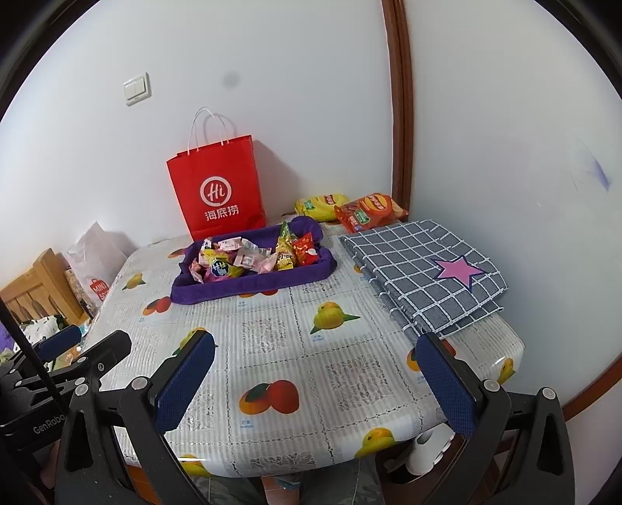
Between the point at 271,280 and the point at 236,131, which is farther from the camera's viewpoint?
the point at 236,131

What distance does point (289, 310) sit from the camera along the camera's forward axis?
0.42 m

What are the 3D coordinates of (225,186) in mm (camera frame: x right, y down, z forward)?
(-237, -202, 568)

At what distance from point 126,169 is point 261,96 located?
0.48 meters

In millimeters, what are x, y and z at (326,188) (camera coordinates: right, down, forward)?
(34, -249, 770)

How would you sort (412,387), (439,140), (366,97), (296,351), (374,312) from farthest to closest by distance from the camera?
(366,97) → (439,140) → (374,312) → (296,351) → (412,387)

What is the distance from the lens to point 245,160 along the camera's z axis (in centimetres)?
54.4

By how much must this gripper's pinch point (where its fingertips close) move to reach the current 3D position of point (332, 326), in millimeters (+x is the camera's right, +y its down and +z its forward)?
(26, 65, 253)

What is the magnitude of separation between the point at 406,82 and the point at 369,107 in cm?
15.7

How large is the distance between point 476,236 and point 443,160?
0.23m

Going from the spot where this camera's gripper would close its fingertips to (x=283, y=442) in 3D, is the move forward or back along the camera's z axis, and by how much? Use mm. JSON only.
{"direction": "forward", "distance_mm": 103}

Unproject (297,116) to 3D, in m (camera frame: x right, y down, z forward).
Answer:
(-0.056, -0.433, 0.609)

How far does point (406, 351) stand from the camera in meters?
0.33

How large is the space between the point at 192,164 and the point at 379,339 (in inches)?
22.54

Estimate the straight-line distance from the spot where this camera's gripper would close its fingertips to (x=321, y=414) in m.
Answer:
0.21

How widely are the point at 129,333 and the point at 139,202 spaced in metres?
0.46

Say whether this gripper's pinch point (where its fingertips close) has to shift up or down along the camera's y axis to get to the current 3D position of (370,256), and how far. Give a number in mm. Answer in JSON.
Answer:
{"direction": "up", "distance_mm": 52}

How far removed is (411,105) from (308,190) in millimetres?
449

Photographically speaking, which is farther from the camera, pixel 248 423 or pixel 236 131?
pixel 236 131

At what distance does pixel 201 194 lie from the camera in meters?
0.56

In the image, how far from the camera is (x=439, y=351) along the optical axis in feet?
0.29

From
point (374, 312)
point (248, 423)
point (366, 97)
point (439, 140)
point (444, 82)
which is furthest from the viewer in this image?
point (366, 97)

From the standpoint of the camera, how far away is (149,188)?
604 millimetres

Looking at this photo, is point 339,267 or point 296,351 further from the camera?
point 339,267

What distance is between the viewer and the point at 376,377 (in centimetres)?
30.1

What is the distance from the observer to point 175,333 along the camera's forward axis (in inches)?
15.12

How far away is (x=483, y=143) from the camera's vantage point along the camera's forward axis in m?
0.40
